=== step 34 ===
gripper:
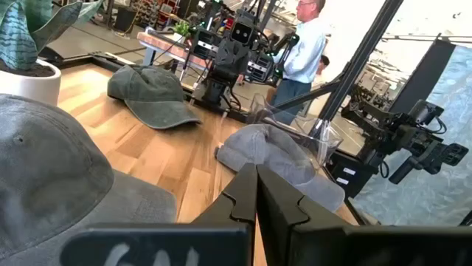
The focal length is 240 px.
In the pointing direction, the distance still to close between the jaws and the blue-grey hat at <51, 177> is 78 millimetres.
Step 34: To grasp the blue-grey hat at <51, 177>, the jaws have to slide left.
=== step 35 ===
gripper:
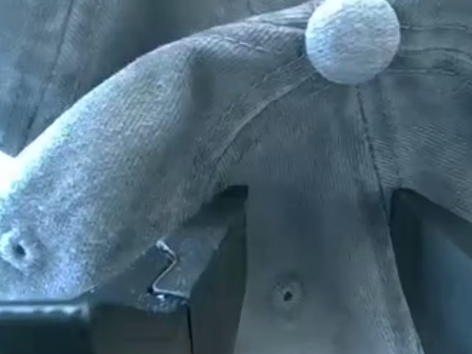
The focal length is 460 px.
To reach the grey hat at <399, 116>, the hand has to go right.
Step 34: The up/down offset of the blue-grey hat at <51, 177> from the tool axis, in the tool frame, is 47 millimetres down.
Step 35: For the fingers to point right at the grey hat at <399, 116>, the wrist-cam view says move up.
